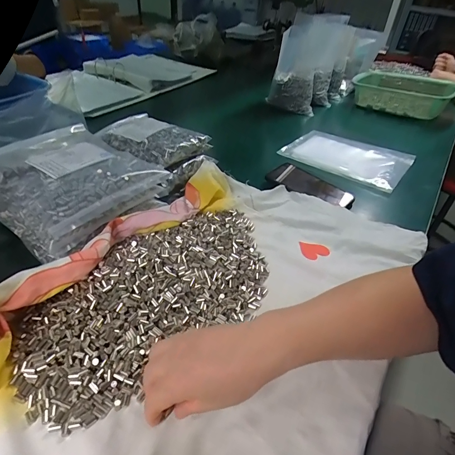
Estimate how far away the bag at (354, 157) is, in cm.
72.9
